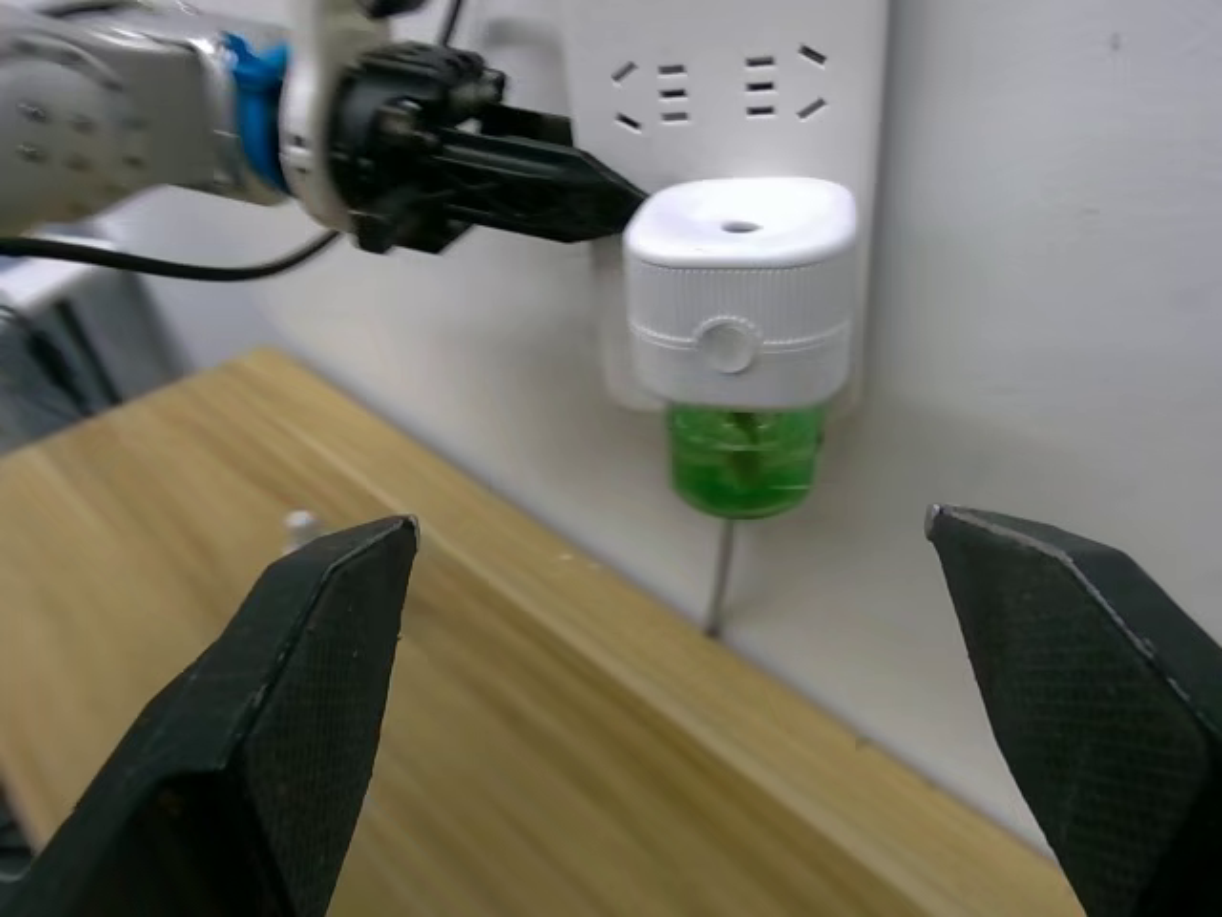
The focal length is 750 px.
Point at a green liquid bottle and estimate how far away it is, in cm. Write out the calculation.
Location: (766, 469)
Edges: (672, 461), (815, 463)
Apparent size = √((815 − 672)² + (463 − 461)²) = 143 px
Real size ≈ 4.3 cm
Depth = focal length × real size / apparent size = 750 × 4.3 / 143 = 22.6 cm
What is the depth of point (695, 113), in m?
0.20
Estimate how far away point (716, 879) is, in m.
0.34
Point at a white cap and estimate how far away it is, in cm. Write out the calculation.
Location: (739, 262)
Edges: (629, 293), (854, 293)
Apparent size = 854 − 629 = 225 px
Real size ≈ 5.4 cm
Depth = focal length × real size / apparent size = 750 × 5.4 / 225 = 18.0 cm
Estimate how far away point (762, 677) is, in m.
0.42
